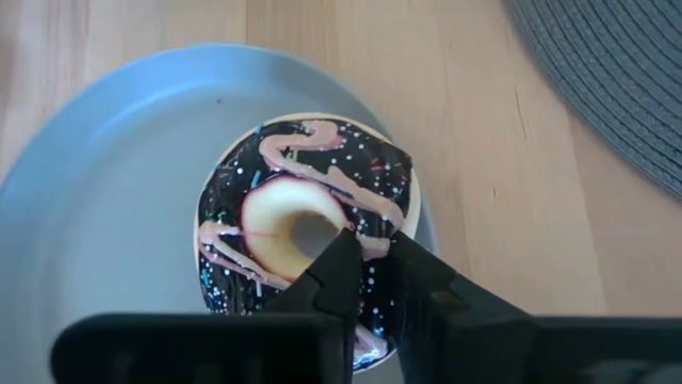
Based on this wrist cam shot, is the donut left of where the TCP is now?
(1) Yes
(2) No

1

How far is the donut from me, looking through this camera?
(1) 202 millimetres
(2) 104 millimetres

2

